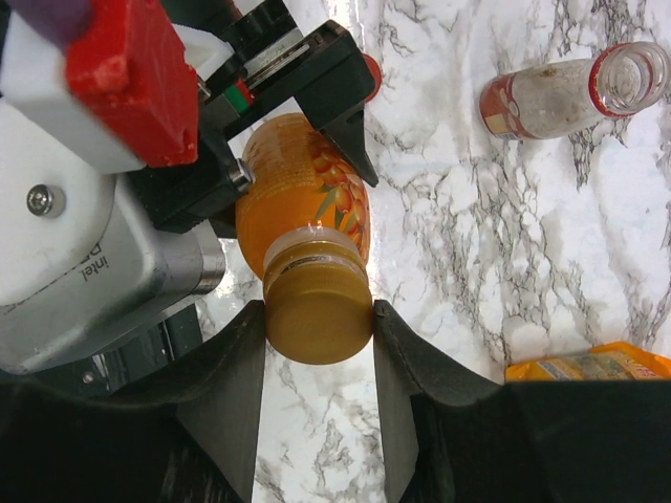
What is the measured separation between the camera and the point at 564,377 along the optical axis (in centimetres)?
39.3

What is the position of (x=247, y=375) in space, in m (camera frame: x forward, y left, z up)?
(0.102, 0.022, -0.030)

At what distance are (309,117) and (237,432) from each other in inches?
3.28

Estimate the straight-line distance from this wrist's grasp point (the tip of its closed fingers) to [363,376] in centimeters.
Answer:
30.1

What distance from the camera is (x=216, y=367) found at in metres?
0.09

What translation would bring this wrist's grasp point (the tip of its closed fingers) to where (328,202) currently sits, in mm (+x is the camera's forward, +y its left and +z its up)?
(11, -2, 39)

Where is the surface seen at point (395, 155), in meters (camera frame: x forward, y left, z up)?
(0.366, -0.051, 0.087)

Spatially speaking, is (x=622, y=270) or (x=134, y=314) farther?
(x=622, y=270)

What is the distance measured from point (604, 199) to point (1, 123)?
460 millimetres

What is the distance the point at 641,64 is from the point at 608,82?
0.02 m

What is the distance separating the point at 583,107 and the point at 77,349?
0.29 metres

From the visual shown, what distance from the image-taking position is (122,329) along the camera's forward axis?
78 millimetres

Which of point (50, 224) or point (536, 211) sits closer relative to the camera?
point (50, 224)

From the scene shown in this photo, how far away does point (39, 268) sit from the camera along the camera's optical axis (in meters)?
0.07

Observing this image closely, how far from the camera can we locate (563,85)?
25.7 centimetres

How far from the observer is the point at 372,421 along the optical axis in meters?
0.45

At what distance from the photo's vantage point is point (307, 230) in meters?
0.15

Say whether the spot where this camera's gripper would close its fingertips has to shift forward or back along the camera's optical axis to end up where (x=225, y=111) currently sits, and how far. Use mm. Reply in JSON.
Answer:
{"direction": "back", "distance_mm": 38}

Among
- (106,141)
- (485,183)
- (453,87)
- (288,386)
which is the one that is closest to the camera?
(106,141)

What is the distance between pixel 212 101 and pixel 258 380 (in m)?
0.08

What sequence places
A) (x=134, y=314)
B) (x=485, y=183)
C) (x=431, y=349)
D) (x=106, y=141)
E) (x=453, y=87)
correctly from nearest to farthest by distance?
(x=106, y=141)
(x=134, y=314)
(x=431, y=349)
(x=453, y=87)
(x=485, y=183)

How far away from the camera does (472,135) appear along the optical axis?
14.49 inches

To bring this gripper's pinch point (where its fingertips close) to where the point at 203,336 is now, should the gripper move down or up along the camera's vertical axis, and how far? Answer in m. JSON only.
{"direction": "down", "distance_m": 0.061}

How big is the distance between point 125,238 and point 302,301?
2.88 inches

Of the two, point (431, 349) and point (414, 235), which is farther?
point (414, 235)

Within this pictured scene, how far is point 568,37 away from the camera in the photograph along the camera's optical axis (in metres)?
0.35

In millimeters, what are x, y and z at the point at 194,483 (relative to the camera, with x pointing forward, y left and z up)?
(68, 24, -39)
